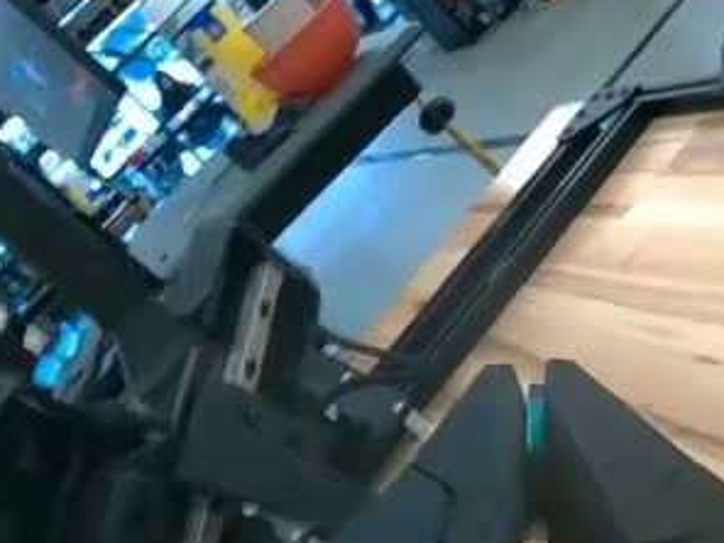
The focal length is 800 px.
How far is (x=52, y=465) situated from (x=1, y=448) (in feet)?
0.08

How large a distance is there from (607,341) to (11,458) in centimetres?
34.8

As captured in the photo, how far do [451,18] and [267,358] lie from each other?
16.897 ft

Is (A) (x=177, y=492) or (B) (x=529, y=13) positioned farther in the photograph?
(B) (x=529, y=13)

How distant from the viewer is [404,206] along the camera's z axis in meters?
3.43

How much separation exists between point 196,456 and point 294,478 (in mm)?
27

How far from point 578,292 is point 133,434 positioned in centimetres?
35.9

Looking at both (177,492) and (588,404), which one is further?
(177,492)

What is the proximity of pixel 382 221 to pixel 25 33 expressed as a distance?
262.2 centimetres

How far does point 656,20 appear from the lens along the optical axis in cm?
327.5

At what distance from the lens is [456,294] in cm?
62.3

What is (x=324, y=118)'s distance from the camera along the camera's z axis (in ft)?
2.98

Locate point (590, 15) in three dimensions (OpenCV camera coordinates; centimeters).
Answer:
(117.9, -131.3, 394.1)

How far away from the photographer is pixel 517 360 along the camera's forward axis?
0.52 m

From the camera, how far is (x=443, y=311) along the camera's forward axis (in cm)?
61.9

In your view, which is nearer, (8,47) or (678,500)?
(678,500)

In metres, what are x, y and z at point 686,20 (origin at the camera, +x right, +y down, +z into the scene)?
(1.300, -1.006, 3.030)

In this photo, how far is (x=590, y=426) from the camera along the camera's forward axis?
8.1cm

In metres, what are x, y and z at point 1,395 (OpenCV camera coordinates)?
(-0.083, 0.029, 0.196)

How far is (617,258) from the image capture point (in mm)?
516

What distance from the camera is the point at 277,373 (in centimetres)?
26.6

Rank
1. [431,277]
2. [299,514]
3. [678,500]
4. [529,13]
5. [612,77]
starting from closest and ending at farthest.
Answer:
[678,500]
[299,514]
[431,277]
[612,77]
[529,13]

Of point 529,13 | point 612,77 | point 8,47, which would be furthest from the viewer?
point 529,13
